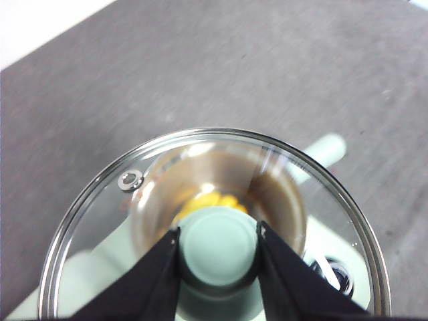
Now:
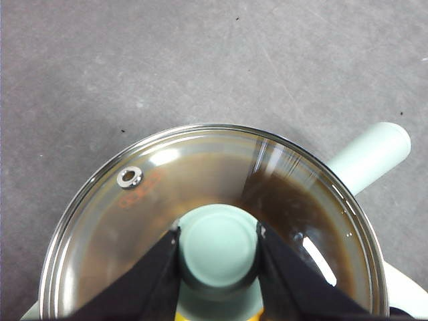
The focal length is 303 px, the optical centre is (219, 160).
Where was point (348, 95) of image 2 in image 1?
[323, 117]
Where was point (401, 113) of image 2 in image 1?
[362, 131]
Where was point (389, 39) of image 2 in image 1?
[359, 76]
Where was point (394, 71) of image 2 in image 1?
[360, 100]
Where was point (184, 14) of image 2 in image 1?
[203, 52]
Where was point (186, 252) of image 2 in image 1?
moved
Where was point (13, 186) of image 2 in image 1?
[79, 170]
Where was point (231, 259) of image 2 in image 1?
moved
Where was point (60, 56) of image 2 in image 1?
[112, 80]
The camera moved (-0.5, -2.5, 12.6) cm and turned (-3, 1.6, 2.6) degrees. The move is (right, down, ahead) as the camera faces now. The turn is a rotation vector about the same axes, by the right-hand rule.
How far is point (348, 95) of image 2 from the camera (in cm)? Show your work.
Same point in image 1: (323, 117)
Lens distortion: small
With the camera's turn undone = (323, 117) rotated by (3, -1.6, -2.6) degrees = (312, 97)
Parallax in x = 312 − 348 = -36 px
Pixels from centre = 312 − 219 = 93 px
Depth = (focal length × move right − pixels from centre × move ahead) / parallax = (303 × (-0.5) − 93 × 12.6) / (-36) = (-151.5 − 1171.8) / (-36) = -1323.3 / (-36) = 36.8 cm
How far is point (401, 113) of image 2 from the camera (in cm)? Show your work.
Same point in image 1: (362, 131)
Lens distortion: small
With the camera's turn undone = (362, 131) rotated by (3, -1.6, -2.6) degrees = (351, 109)
Parallax in x = 351 − 401 = -50 px
Pixels from centre = 351 − 219 = 132 px
Depth = (focal length × move right − pixels from centre × move ahead) / parallax = (303 × (-0.5) − 132 × 12.6) / (-50) = (-151.5 − 1663.2) / (-50) = -1814.7 / (-50) = 36.3 cm
